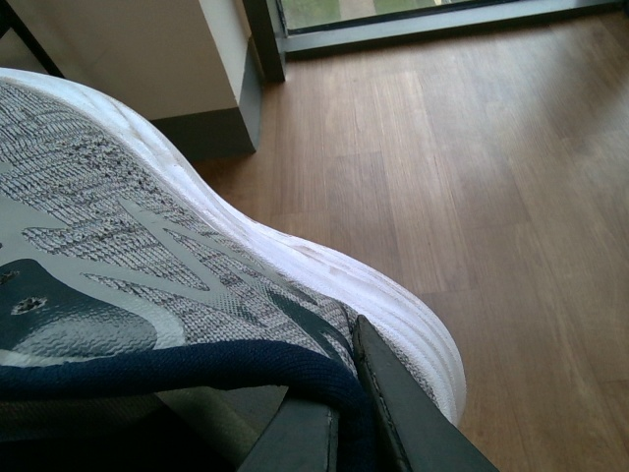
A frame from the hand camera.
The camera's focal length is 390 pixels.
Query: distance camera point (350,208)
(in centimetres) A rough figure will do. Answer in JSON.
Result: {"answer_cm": 74}
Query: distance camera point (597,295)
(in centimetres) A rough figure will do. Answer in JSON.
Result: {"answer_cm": 60}
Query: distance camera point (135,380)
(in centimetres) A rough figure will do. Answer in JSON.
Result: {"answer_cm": 6}
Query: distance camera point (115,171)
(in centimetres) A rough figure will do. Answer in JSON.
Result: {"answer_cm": 13}
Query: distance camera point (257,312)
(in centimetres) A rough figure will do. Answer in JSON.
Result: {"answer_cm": 8}
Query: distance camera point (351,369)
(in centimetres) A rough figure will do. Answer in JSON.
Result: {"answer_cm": 8}
